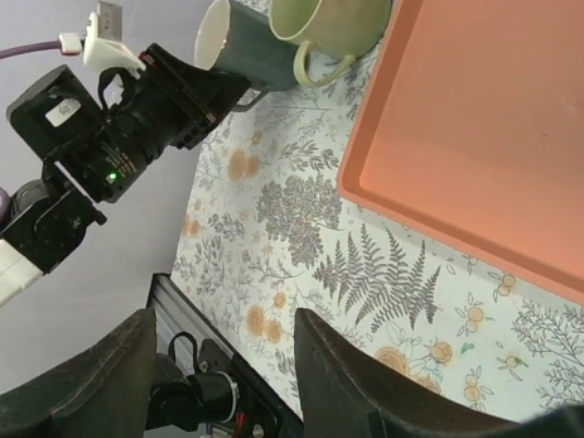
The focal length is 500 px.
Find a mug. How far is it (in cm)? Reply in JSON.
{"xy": [235, 42], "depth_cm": 50.8}
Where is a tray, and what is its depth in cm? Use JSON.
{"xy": [490, 143], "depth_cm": 36.5}
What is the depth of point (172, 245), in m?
0.89
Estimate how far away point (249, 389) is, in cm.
62.3
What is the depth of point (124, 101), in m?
0.47
